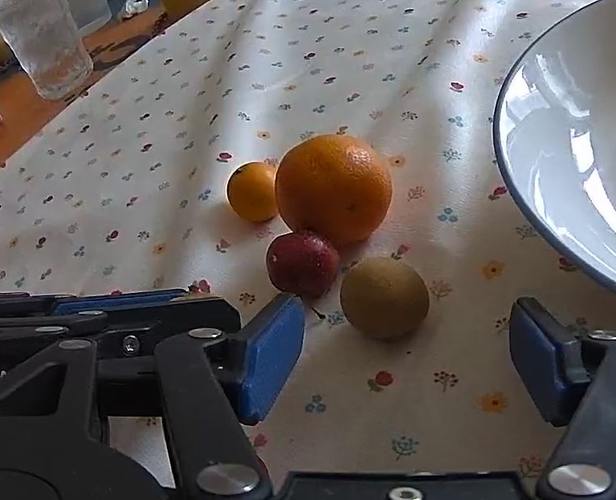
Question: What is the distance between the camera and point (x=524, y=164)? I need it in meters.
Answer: About 0.175 m

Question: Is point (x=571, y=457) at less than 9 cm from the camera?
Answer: Yep

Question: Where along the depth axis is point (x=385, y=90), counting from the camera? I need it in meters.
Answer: About 0.304 m

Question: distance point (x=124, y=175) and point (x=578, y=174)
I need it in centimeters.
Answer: About 24.8 cm

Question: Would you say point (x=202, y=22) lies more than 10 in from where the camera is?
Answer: Yep

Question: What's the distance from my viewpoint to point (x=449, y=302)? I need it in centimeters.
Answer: About 19.3 cm

